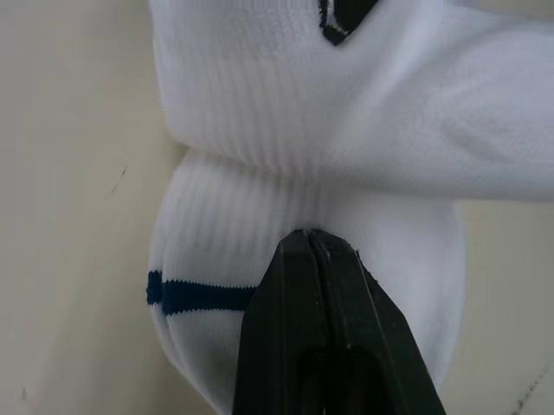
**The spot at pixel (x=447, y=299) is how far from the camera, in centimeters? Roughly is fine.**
10 centimeters

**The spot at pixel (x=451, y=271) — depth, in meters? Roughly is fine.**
0.10 meters

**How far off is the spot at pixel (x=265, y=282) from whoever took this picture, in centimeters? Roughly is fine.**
7 centimeters

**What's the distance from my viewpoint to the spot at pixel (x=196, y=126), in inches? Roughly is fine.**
4 inches

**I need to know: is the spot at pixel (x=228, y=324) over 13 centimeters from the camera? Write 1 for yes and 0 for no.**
0

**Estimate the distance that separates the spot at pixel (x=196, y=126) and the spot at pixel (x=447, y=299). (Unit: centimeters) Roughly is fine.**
9 centimeters

